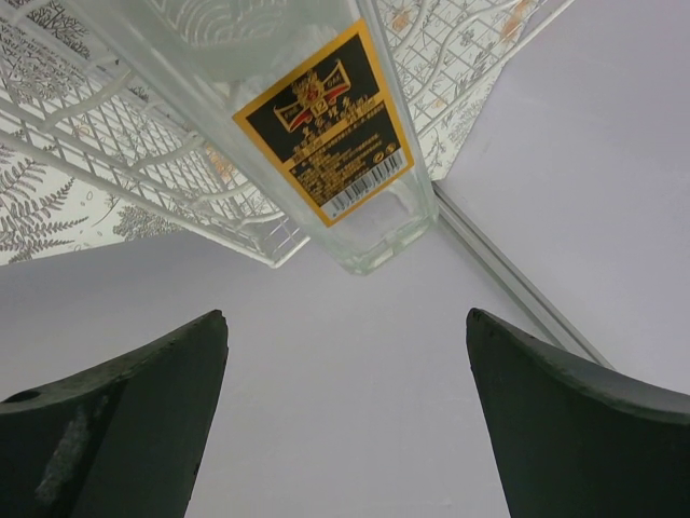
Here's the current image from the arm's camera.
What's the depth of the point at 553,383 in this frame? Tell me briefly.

I'd say 8.5 centimeters.

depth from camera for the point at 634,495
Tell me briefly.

The camera is 6.4 centimeters from the point at 634,495.

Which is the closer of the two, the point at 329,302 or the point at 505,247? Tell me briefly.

The point at 329,302, I think.

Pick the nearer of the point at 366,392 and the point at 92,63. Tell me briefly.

The point at 92,63 is the nearer one.

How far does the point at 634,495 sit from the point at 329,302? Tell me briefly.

Estimated: 41.7 centimeters.

